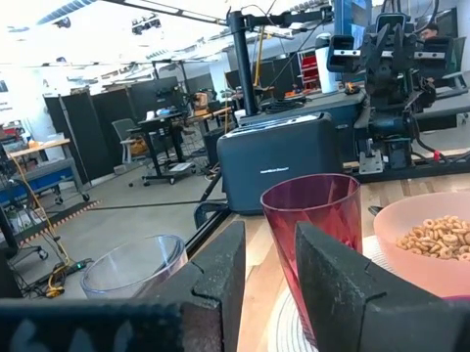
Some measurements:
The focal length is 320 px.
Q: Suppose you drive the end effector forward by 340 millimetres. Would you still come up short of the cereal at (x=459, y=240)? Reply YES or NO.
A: NO
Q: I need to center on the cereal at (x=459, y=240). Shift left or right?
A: Right, that's it.
